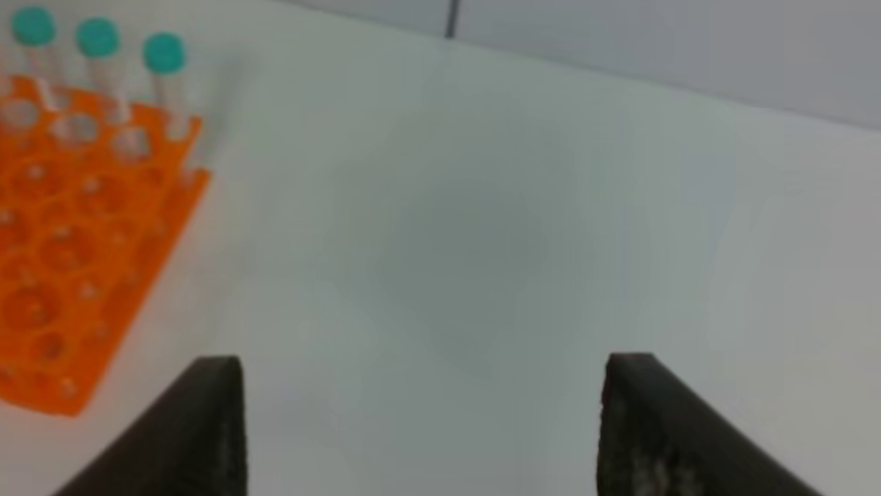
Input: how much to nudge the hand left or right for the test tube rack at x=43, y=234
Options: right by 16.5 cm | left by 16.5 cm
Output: left by 16.5 cm
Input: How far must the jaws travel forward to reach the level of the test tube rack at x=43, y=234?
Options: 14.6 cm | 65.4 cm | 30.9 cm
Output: 30.9 cm
